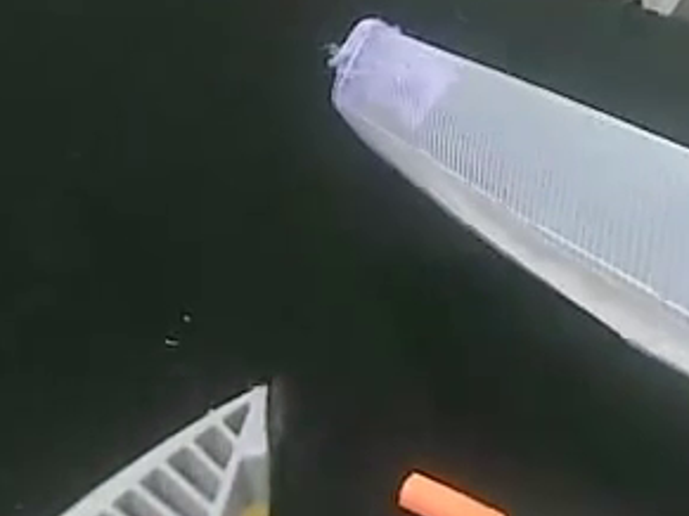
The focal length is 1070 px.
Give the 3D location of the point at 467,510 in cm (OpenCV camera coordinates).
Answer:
(2.9, 5.9, 25.2)

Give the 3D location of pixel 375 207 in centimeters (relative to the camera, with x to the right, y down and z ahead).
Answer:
(1.0, -1.7, 35.7)

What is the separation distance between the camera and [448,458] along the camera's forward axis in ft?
0.978

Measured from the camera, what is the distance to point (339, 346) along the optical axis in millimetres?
317

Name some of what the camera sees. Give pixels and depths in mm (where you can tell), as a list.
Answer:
- pouch (668, 252)
- orange-capped pen (455, 512): 252 mm

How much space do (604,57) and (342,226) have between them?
12.1 centimetres

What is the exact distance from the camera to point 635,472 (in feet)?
1.012

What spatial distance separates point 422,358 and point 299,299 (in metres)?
0.041

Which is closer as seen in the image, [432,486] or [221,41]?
[432,486]

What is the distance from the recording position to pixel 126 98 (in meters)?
0.358

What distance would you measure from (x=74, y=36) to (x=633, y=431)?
22.2 centimetres

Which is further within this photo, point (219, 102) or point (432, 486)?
point (219, 102)

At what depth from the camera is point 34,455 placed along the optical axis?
271 mm

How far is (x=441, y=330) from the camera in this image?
330mm

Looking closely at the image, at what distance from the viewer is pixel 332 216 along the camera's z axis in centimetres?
35.3

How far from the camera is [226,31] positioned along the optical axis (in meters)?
0.379

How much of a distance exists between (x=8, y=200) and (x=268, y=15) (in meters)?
0.118
